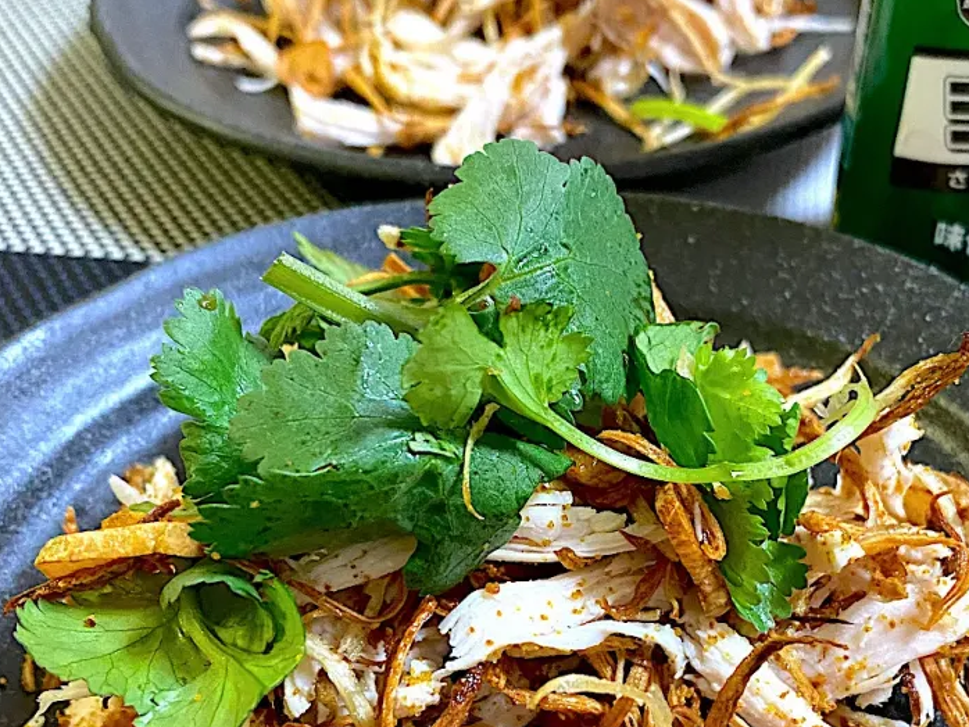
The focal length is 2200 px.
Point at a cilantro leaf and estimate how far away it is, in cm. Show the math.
Location: (374, 455)
Edges: (238, 444), (565, 459)
Apparent size = √((565 − 238)² + (459 − 444)²) = 327 px
Physical size ≈ 4.1 cm
Depth = focal length × physical size ÷ apparent size = 2200 × 4.1 ÷ 327 = 27.6 cm
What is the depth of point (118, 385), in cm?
34.5
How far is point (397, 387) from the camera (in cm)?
27.9
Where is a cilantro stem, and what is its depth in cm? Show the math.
Location: (708, 472)
Edges: (496, 393), (851, 443)
Apparent size = √((851 − 496)² + (443 − 393)²) = 359 px
Physical size ≈ 4.6 cm
Depth = focal length × physical size ÷ apparent size = 2200 × 4.6 ÷ 359 = 28.2 cm
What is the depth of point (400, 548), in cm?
28.9
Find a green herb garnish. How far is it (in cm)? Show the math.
Location: (422, 437)
Edges: (25, 637), (907, 380)
Apparent size = √((907 − 25)² + (637 − 380)²) = 919 px
Physical size ≈ 11.8 cm
Depth = focal length × physical size ÷ apparent size = 2200 × 11.8 ÷ 919 = 28.2 cm
